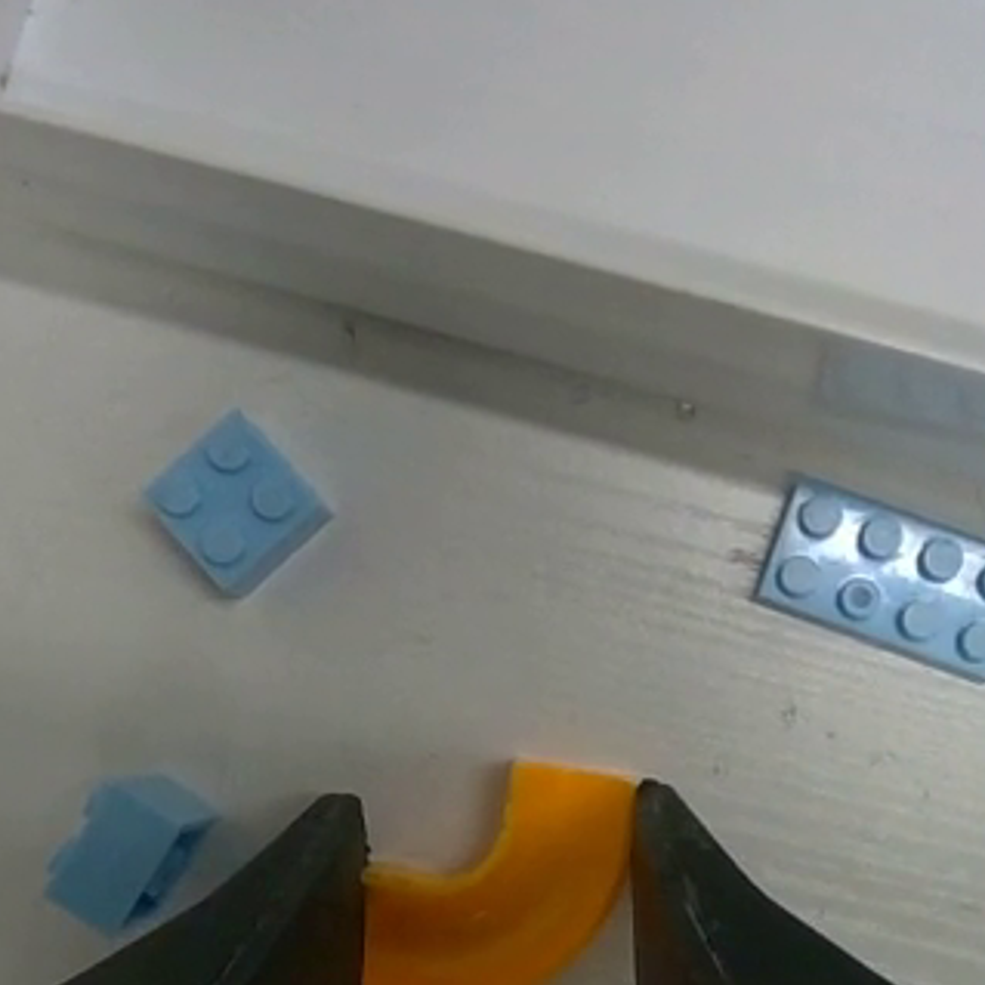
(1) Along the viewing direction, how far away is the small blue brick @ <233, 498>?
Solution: Estimated at 14.5 cm.
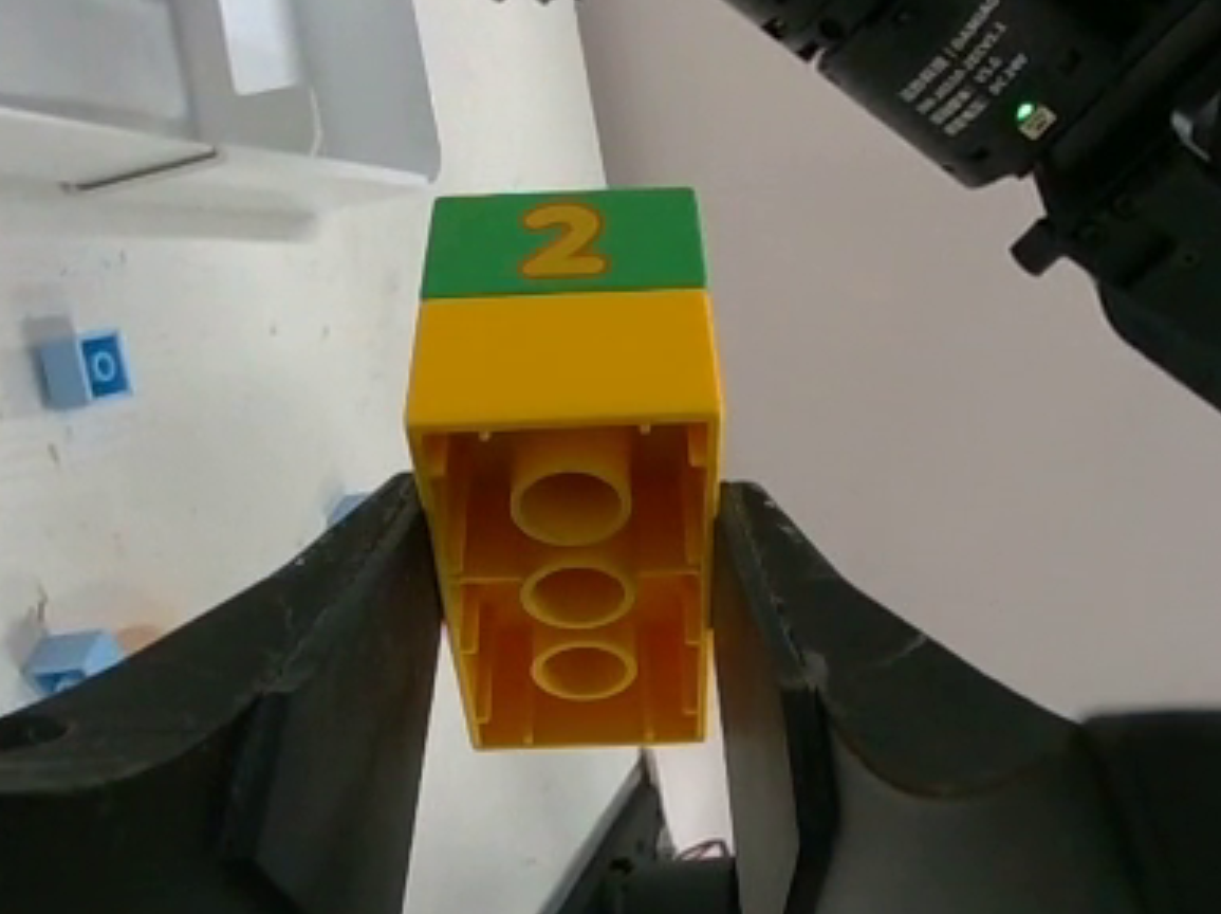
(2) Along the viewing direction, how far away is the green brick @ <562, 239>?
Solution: Estimated at 13.9 cm.
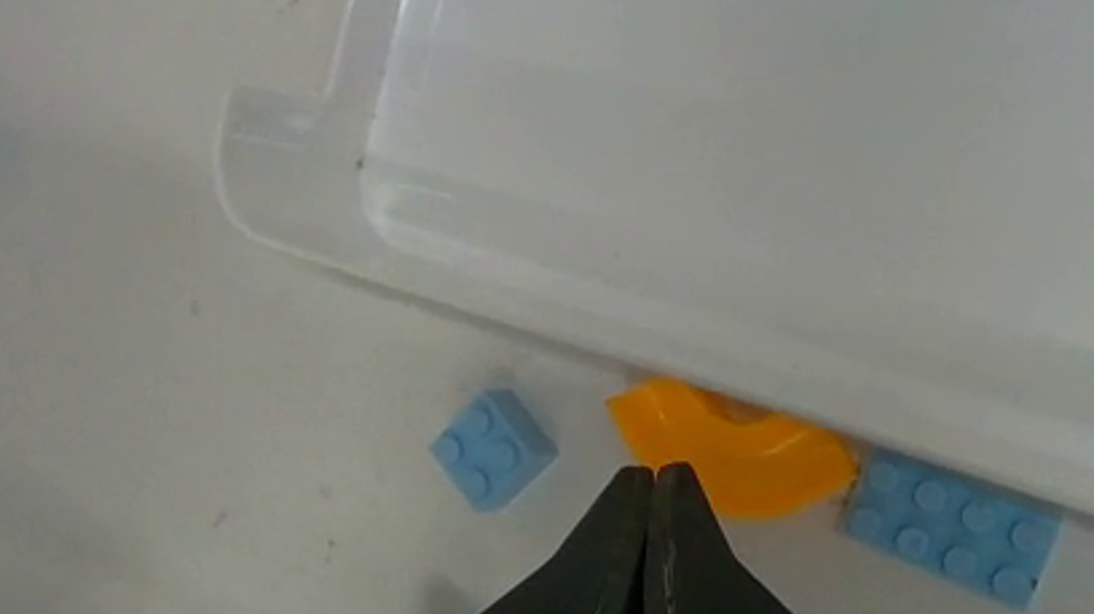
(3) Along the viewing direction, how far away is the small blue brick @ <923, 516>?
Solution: Estimated at 16.8 cm.
